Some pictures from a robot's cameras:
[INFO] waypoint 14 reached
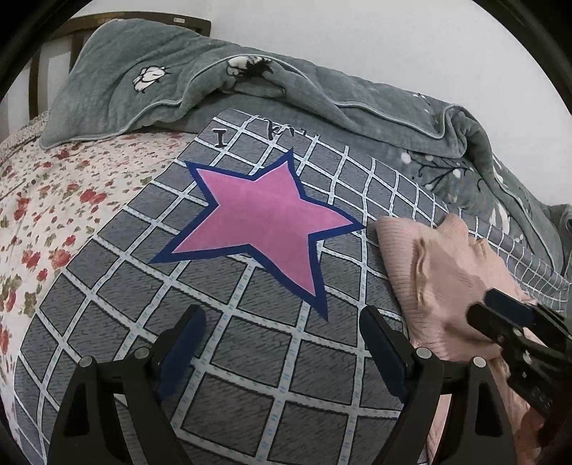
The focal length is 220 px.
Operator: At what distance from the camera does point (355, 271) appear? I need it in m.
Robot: ~0.169 metres
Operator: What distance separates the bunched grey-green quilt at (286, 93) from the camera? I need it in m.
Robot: ~0.267 metres
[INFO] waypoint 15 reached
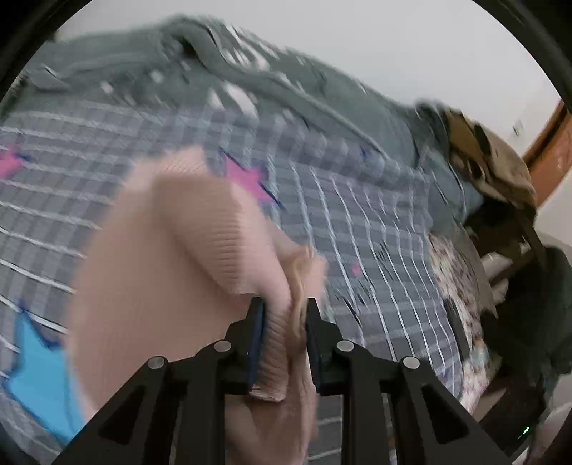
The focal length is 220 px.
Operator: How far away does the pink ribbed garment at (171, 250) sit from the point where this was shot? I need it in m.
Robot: ~0.135 metres
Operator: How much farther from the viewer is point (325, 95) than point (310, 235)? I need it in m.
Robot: ~0.080 metres
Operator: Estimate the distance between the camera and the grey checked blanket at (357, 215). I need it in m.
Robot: ~0.368 metres
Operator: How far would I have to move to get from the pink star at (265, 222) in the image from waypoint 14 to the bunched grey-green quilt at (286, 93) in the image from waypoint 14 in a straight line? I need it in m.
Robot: ~0.226 metres
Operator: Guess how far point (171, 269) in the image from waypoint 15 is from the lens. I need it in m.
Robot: ~0.128 metres
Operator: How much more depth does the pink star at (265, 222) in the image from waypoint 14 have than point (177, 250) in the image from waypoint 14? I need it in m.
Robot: ~0.038 metres
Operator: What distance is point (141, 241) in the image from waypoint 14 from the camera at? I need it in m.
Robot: ~0.138 metres
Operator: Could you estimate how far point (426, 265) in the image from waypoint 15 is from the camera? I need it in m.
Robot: ~0.403 metres
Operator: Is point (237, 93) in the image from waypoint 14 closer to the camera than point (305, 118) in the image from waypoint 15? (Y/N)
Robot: Y
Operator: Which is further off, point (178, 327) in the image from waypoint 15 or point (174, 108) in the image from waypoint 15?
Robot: point (174, 108) in the image from waypoint 15
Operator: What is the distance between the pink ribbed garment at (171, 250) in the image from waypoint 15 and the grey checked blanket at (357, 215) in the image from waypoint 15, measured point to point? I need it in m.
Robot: ~0.317 metres
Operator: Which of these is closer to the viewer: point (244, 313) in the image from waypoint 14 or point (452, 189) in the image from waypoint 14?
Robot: point (244, 313) in the image from waypoint 14
